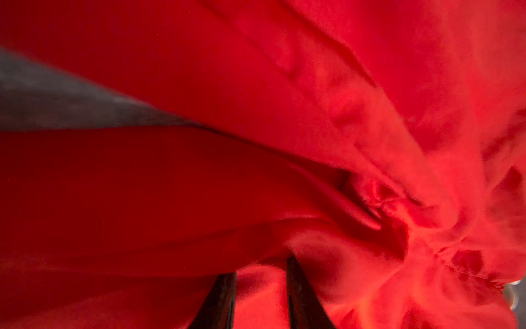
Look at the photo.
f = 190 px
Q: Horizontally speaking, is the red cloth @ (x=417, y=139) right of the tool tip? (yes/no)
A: Yes.
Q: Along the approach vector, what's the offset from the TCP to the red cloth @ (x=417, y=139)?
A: 2.7 cm ahead.
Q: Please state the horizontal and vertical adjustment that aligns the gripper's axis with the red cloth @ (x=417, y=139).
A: You'd move 8.1 cm right and 5.5 cm up.
